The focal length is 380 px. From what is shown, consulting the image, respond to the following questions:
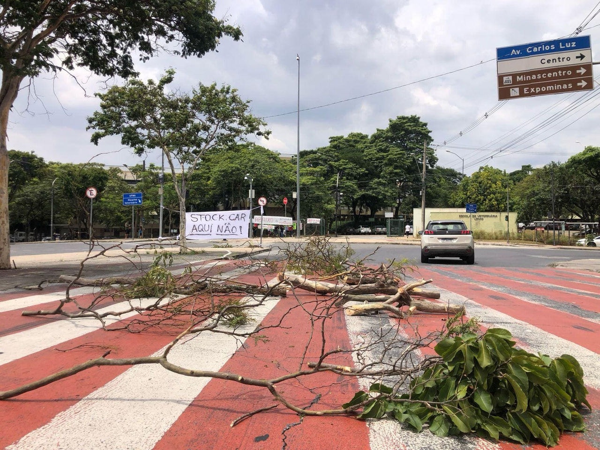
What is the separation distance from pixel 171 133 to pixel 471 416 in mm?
17466

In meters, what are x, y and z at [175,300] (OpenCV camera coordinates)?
(-1.72, 1.04, 5.29)

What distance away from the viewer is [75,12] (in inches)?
420

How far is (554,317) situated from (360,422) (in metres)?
4.50

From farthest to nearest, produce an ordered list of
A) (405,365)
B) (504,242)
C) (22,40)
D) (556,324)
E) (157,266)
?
1. (504,242)
2. (22,40)
3. (157,266)
4. (556,324)
5. (405,365)

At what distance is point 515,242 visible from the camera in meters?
36.3

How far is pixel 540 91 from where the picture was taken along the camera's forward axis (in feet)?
37.3

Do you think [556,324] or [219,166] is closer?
[556,324]

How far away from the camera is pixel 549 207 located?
4191 centimetres

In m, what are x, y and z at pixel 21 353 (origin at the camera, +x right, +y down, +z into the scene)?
(-2.80, 1.29, 3.84)

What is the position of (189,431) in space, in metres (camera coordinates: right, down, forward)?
(-0.71, 1.32, 2.44)

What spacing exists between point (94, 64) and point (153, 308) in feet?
35.6

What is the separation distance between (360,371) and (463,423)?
80cm

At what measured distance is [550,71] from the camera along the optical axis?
11219 mm

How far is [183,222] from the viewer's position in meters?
18.8

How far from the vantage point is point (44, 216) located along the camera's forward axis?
48.8m

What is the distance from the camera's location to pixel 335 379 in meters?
3.35

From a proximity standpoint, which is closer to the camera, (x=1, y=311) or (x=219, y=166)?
(x=1, y=311)

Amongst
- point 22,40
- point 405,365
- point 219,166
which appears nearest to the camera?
point 405,365

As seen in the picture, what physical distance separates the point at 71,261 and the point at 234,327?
1173cm

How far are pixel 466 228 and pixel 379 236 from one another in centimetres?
3666

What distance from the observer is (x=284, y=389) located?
121 inches

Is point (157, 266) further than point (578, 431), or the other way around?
point (157, 266)
